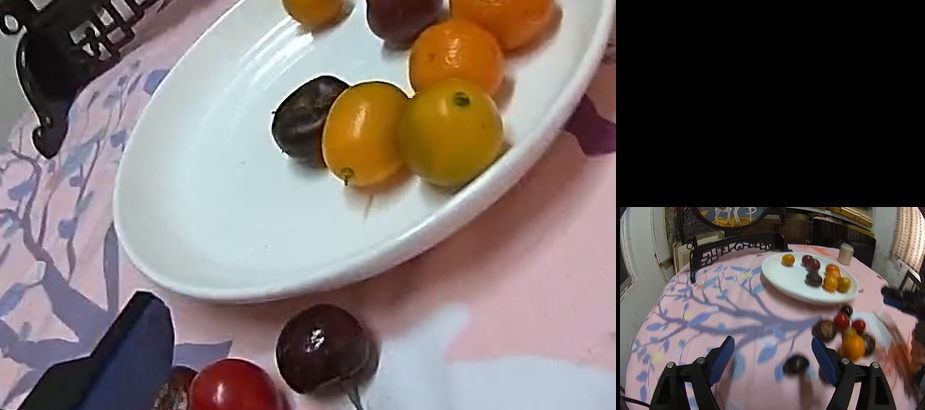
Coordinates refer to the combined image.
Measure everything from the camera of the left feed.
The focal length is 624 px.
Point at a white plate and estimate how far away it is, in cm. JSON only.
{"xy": [209, 218], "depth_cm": 28.0}
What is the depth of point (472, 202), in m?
0.179
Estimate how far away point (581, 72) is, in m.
0.193
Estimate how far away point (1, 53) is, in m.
1.241
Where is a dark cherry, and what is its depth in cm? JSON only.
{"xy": [326, 350], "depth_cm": 18.0}
